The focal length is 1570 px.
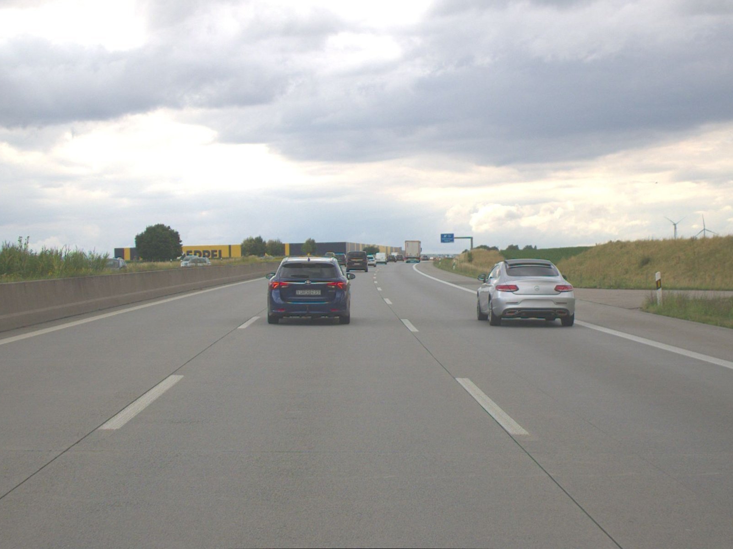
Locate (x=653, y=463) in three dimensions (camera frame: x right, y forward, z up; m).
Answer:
(2.13, 11.67, -1.39)

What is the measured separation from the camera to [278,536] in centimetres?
852

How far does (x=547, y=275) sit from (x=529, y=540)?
23.3 meters

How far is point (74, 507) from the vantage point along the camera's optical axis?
9.46 meters

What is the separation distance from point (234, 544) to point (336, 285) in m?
23.2

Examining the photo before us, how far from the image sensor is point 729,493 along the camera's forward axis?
10.2 m

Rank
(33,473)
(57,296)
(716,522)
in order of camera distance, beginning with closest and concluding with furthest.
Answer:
(716,522) → (33,473) → (57,296)

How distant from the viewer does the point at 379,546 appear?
8.25 m

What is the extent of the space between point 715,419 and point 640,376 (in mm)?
4985

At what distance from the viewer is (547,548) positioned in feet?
27.2

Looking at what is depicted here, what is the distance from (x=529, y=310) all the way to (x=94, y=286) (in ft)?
42.3

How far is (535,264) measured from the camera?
32.0m

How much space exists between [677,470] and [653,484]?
33.1 inches

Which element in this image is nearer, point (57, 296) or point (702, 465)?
point (702, 465)

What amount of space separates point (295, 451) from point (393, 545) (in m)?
3.86

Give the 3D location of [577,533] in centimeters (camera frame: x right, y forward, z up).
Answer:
(118, 878, -144)

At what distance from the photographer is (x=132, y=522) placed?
29.4 feet

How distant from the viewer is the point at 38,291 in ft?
107

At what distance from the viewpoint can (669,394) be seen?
57.3 ft

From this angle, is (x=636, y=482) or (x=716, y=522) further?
(x=636, y=482)

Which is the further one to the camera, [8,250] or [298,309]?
[8,250]

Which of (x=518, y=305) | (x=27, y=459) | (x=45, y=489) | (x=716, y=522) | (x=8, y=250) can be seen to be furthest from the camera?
(x=8, y=250)

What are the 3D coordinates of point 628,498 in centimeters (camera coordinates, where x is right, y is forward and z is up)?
(166, 997, -141)
